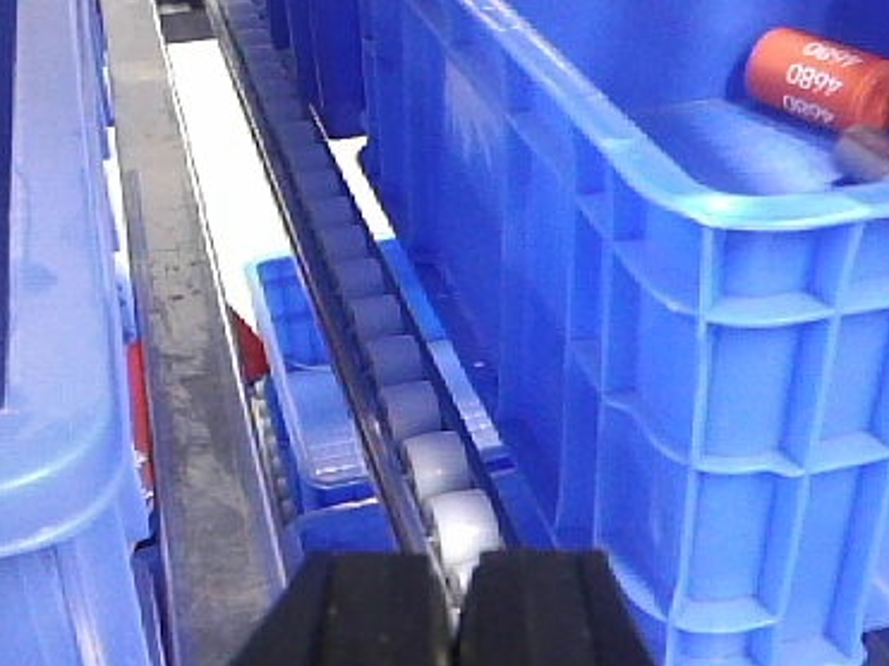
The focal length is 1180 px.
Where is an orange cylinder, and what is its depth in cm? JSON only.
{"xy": [818, 75], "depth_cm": 66.3}
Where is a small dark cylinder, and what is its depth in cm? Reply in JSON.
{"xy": [885, 152], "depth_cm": 62.9}
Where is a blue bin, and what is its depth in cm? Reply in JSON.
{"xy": [844, 346], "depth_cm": 29.0}
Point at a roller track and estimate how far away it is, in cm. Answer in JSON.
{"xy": [413, 415], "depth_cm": 47.2}
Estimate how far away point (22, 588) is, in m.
0.197
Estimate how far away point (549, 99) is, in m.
0.346
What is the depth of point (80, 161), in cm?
25.6
